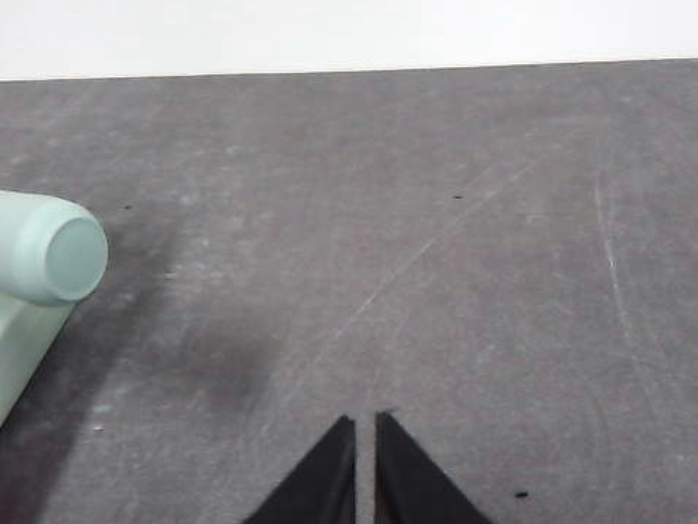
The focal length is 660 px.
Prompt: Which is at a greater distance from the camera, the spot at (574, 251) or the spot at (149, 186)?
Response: That's the spot at (149, 186).

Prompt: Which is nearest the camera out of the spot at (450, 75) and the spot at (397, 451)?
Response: That would be the spot at (397, 451).

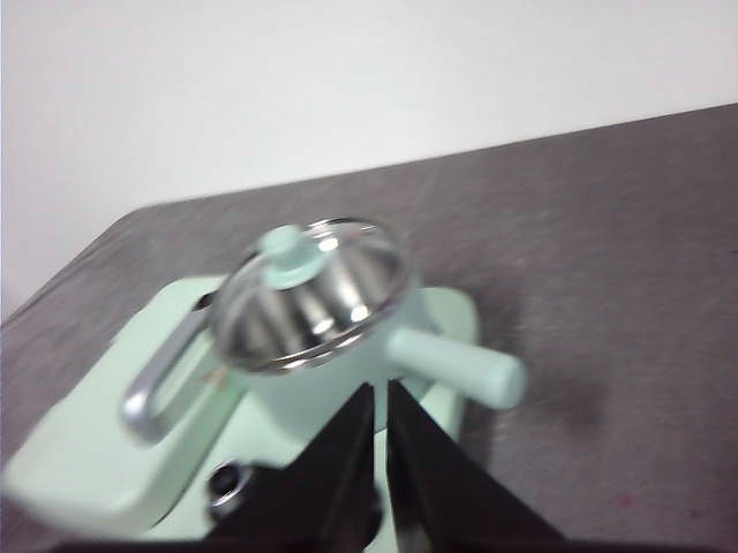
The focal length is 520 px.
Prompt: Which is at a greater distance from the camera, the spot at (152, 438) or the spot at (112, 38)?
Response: That's the spot at (112, 38).

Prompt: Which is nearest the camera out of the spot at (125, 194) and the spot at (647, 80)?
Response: That would be the spot at (647, 80).

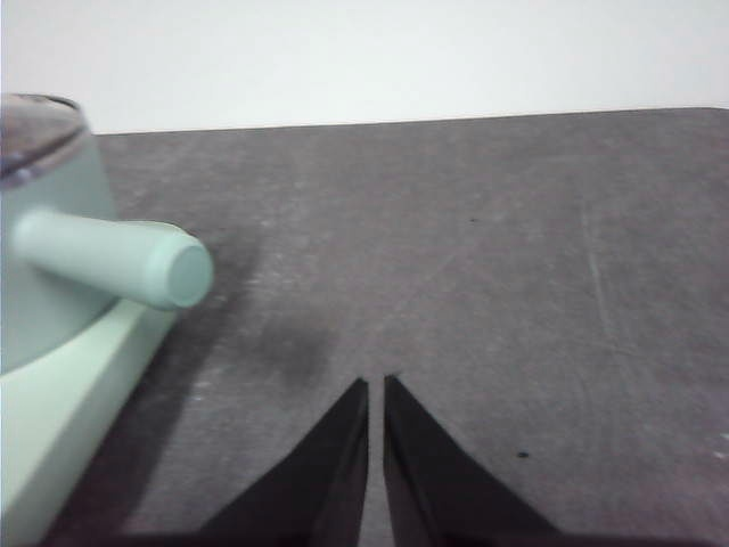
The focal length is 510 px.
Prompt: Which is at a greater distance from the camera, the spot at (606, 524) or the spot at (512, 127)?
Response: That's the spot at (512, 127).

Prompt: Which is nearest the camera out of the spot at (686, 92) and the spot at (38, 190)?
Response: That would be the spot at (38, 190).

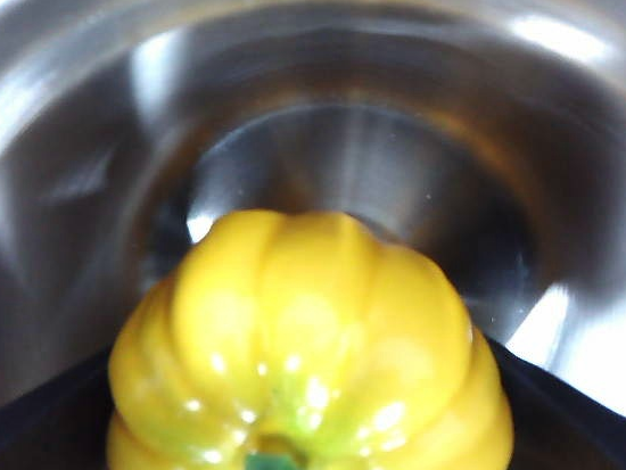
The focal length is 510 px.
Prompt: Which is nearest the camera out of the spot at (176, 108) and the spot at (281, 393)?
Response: That would be the spot at (281, 393).

